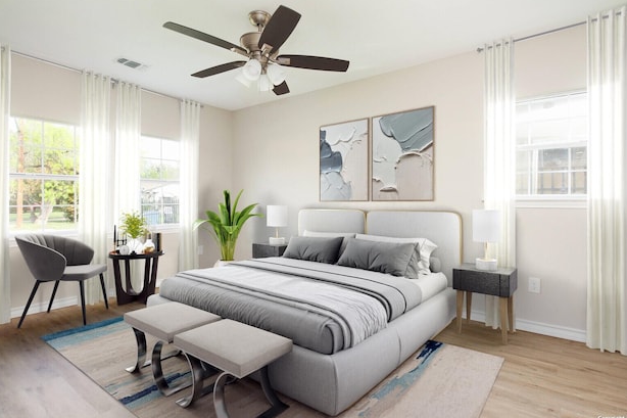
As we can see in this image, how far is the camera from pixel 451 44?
3.44 m

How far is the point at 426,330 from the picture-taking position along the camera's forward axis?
2899 mm

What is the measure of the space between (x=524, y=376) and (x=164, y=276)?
4.47 metres

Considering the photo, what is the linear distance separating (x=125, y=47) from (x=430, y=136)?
129 inches

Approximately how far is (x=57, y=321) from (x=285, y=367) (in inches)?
113

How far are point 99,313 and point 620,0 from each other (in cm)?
560

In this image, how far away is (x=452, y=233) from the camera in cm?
365

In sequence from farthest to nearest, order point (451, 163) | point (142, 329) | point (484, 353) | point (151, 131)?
point (151, 131) > point (451, 163) > point (484, 353) > point (142, 329)

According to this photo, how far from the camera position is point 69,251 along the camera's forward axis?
3.93 meters

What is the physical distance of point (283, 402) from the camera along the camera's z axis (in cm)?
215

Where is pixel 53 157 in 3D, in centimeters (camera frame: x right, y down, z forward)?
(-298, -59, 405)

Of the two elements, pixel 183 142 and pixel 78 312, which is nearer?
pixel 78 312

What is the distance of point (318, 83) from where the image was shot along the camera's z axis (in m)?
4.58

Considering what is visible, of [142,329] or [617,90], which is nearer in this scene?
[142,329]

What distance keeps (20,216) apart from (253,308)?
3.20 meters

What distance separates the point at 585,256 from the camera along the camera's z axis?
3.05 meters

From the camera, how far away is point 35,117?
3856 mm

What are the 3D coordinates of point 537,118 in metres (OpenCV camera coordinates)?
(2.12, -0.86, 3.33)

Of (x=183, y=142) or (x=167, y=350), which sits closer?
(x=167, y=350)

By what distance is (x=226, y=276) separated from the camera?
310 cm

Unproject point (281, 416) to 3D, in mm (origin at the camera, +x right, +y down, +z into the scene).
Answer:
(-182, 1180, 1997)

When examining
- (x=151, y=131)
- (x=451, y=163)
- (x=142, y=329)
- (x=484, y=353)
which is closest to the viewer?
(x=142, y=329)

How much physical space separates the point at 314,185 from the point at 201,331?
3.13 meters
